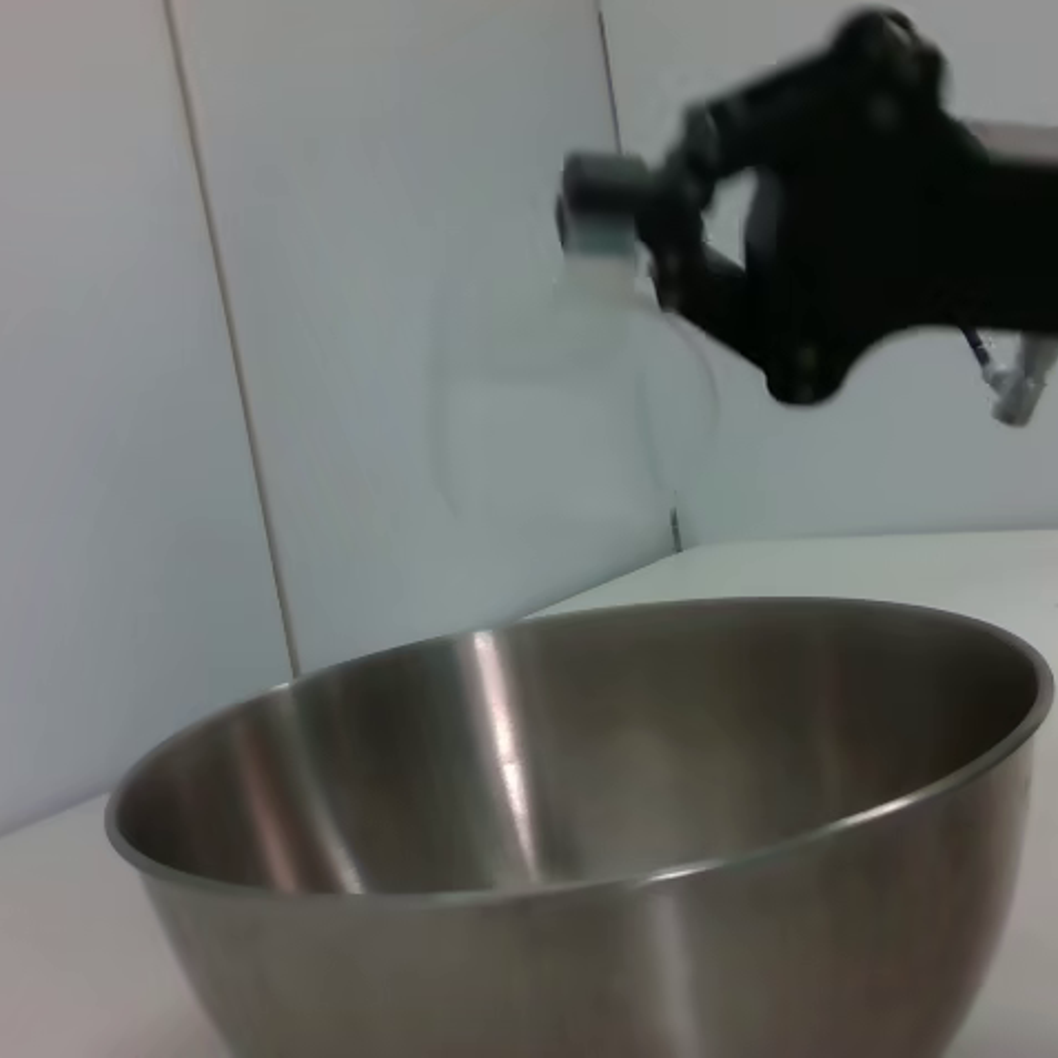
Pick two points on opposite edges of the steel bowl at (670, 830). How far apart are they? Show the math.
Physical size ≈ 17.4 cm
Edge pixels: (109, 828), (1021, 828)
Size in pixels = 1021 - 109 = 912 px
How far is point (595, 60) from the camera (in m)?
0.991
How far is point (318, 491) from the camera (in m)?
0.787
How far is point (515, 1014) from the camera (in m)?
0.217
